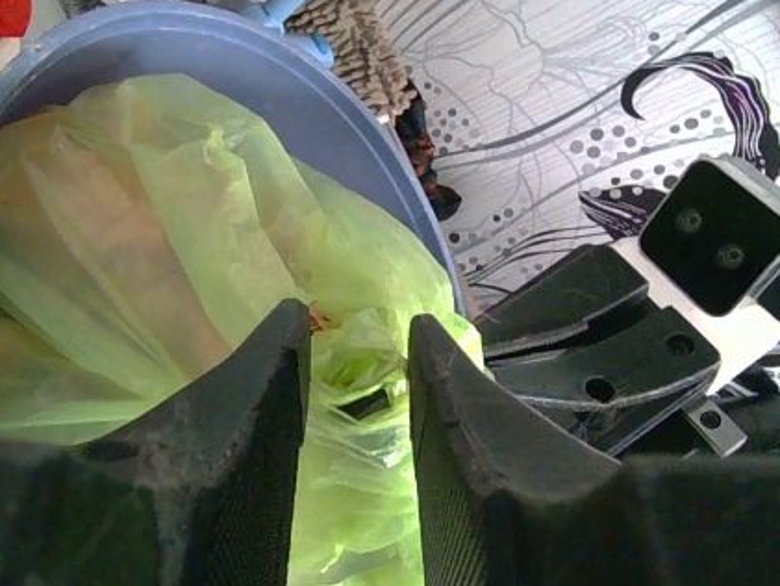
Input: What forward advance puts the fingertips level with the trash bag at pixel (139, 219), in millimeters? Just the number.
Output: 66
